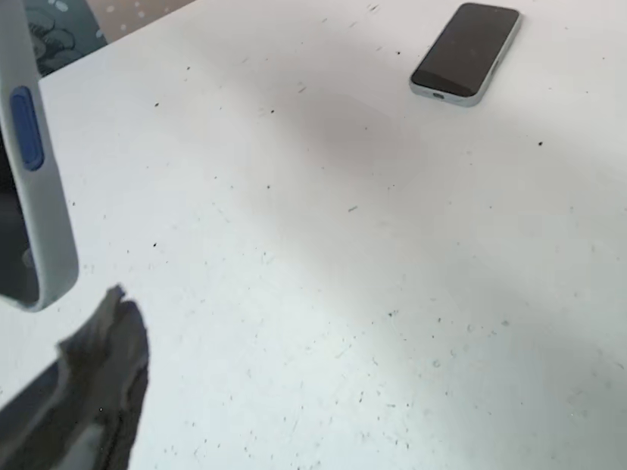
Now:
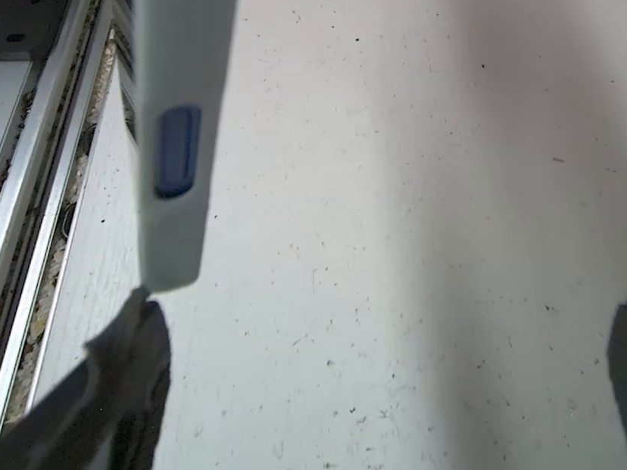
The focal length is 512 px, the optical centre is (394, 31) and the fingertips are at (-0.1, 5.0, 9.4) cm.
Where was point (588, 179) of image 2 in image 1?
[378, 203]
